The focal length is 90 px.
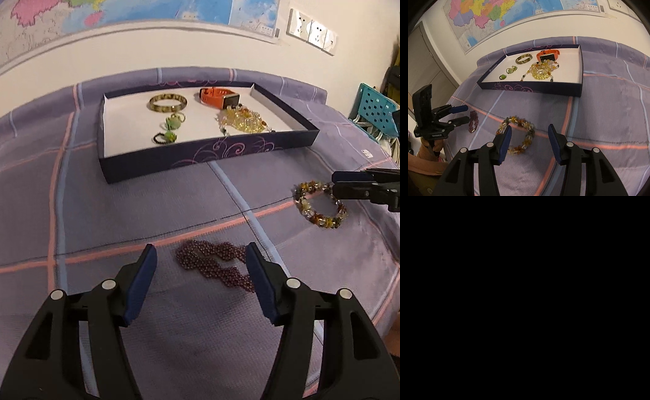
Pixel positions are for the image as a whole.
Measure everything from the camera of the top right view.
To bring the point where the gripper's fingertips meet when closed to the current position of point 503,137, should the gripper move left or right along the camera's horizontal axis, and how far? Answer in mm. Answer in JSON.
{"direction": "left", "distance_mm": 27}

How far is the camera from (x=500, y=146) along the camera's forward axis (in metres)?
0.075

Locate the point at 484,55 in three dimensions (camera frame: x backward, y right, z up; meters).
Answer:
(-0.513, -0.307, 0.330)

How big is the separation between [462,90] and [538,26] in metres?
0.447

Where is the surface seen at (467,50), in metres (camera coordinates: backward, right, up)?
(-0.529, -0.498, 0.438)

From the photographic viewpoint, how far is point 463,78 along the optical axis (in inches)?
39.93

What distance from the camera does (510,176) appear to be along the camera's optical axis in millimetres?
101

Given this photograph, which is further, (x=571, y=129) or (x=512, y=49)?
(x=512, y=49)

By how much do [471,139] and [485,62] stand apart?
537 millimetres

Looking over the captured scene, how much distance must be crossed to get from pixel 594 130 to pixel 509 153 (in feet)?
0.419

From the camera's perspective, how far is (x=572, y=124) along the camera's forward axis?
12.2 centimetres

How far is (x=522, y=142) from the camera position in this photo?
5.14 inches

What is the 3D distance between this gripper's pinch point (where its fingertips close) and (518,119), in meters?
0.040

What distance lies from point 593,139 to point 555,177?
0.231ft

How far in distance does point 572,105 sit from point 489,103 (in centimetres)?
18.9

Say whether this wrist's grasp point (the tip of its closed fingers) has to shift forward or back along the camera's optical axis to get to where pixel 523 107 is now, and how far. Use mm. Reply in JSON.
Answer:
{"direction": "forward", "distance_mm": 46}

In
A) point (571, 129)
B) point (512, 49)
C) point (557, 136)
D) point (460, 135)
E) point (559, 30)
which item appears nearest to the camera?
point (557, 136)

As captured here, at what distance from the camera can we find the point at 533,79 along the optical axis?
21.7 cm

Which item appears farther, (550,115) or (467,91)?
(467,91)

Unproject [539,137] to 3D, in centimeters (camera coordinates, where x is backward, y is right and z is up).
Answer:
(-12.9, 1.4, -4.9)

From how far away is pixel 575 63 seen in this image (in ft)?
0.662

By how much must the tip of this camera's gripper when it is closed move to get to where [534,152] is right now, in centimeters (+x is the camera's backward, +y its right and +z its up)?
(1.2, 0.5, -3.1)

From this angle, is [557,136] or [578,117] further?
[578,117]

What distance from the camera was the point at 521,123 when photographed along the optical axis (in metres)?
0.149

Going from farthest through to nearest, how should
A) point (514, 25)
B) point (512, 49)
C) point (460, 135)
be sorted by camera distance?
point (512, 49), point (514, 25), point (460, 135)

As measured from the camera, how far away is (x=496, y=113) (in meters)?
0.190

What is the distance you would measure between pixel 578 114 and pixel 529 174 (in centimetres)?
11.3
